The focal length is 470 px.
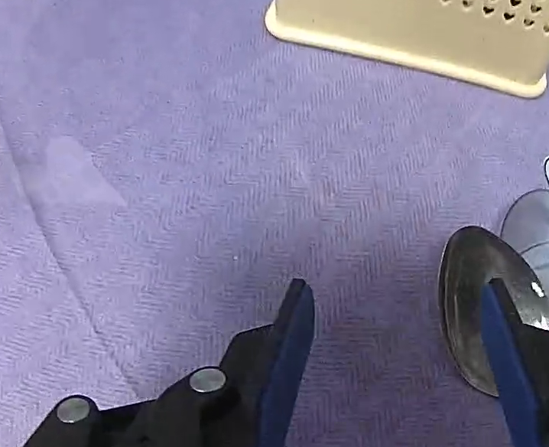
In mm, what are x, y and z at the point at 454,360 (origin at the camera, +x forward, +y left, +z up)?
(129, -52, -42)

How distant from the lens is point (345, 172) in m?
0.16

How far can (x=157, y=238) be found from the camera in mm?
150

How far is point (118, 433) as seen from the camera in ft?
0.26

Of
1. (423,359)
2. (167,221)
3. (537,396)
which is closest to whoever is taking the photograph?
(537,396)

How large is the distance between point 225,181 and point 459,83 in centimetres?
11.0

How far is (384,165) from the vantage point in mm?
164

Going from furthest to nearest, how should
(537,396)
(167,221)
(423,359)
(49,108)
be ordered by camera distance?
(49,108)
(167,221)
(423,359)
(537,396)

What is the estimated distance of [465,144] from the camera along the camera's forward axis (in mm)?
170

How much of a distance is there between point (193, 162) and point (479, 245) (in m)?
0.10

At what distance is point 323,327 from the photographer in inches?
5.42

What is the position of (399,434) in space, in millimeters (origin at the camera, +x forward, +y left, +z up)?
(122, -32, -61)

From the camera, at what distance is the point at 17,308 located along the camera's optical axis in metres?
0.14

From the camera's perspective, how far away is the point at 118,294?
0.14m

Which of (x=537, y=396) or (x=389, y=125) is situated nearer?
(x=537, y=396)

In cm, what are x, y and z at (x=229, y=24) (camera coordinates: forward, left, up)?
(19.8, 2.4, 8.7)

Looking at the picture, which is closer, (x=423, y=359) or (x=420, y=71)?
(x=423, y=359)

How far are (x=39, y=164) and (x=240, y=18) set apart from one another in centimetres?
10.9

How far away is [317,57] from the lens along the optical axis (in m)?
0.19

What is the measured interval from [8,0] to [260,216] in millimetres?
197

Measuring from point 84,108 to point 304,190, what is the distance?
0.316 feet

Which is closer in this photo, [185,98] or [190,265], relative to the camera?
[190,265]

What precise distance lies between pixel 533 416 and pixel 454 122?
0.440 ft
